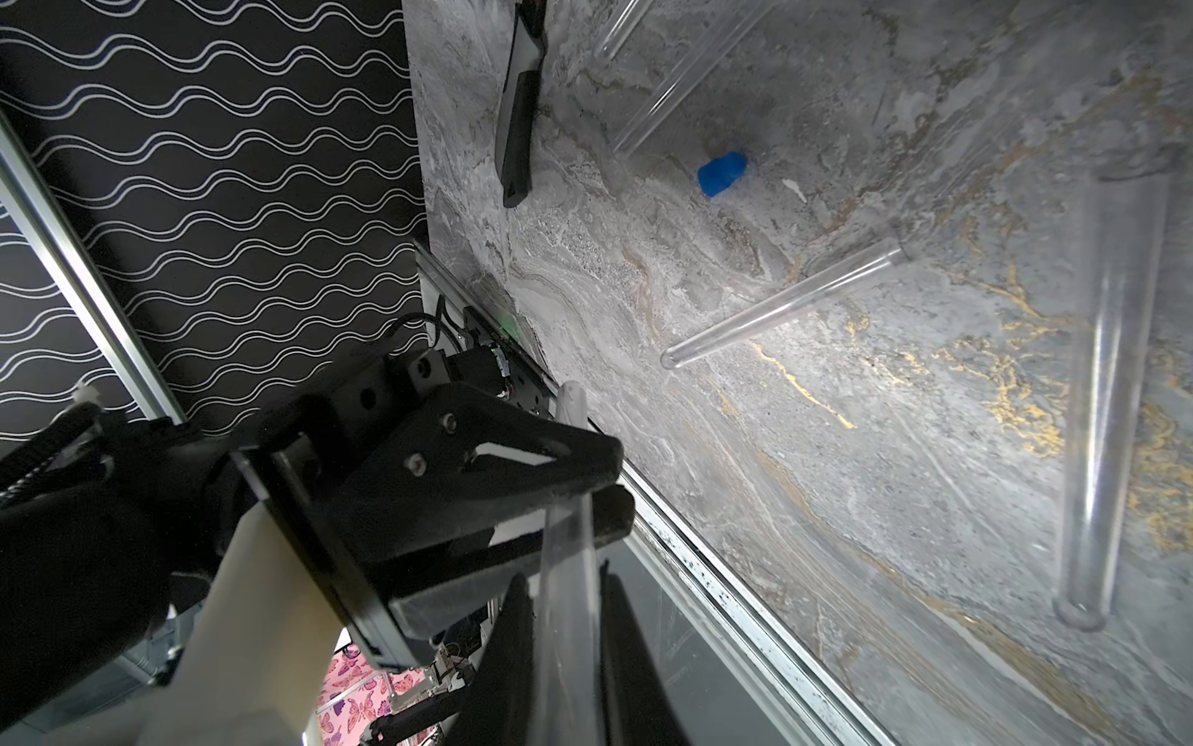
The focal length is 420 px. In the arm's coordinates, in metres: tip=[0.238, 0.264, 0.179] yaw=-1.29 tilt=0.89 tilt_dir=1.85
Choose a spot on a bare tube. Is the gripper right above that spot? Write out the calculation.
Bare tube: pixel (859, 270)
Where the gripper would land: (874, 370)
Offset right in the image ≈ -0.014 m
Offset up in the image ≈ 0.042 m
Image right, in the arm's axes = (cos(yaw), sin(yaw)) = (cos(-1.29), sin(-1.29)) = (0.277, -0.961)
Image up, in the arm's axes = (-sin(yaw), cos(yaw)) = (0.961, 0.277)
Move = offset right × image right + offset up × image up = -0.014 × (0.277, -0.961) + 0.042 × (0.961, 0.277) = (0.036, 0.025) m
New position = tip + move = (0.238, 0.264) + (0.036, 0.025) = (0.274, 0.289) m
Distance to move = √(0.036² + 0.025²) = 0.044 m
Lined up (within 0.02 m)? 0.044 ≥ 0.02, so no
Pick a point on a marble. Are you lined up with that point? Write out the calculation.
Marble: pixel (855, 446)
Where the gripper would land: (874, 370)
Offset right in the image ≈ 0.003 m
Offset up in the image ≈ -0.039 m
Image right, in the arm's axes = (cos(yaw), sin(yaw)) = (cos(-1.29), sin(-1.29)) = (0.277, -0.961)
Image up, in the arm's axes = (-sin(yaw), cos(yaw)) = (0.961, 0.277)
Move = offset right × image right + offset up × image up = 0.003 × (0.277, -0.961) + (-0.039) × (0.961, 0.277) = (-0.037, -0.014) m
New position = tip + move = (0.238, 0.264) + (-0.037, -0.014) = (0.201, 0.250) m
Distance to move = √((-0.037)² + (-0.014)²) = 0.040 m
Lined up (within 0.02 m)? 0.040 ≥ 0.02, so no
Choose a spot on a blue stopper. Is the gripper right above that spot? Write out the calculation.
Blue stopper: pixel (718, 172)
Where the gripper would land: (874, 370)
Offset right in the image ≈ -0.088 m
Offset up in the image ≈ 0.074 m
Image right, in the arm's axes = (cos(yaw), sin(yaw)) = (cos(-1.29), sin(-1.29)) = (0.277, -0.961)
Image up, in the arm's axes = (-sin(yaw), cos(yaw)) = (0.961, 0.277)
Move = offset right × image right + offset up × image up = -0.088 × (0.277, -0.961) + 0.074 × (0.961, 0.277) = (0.047, 0.105) m
New position = tip + move = (0.238, 0.264) + (0.047, 0.105) = (0.285, 0.369) m
Distance to move = √(0.047² + 0.105²) = 0.115 m
Lined up (within 0.02 m)? 0.115 ≥ 0.02, so no
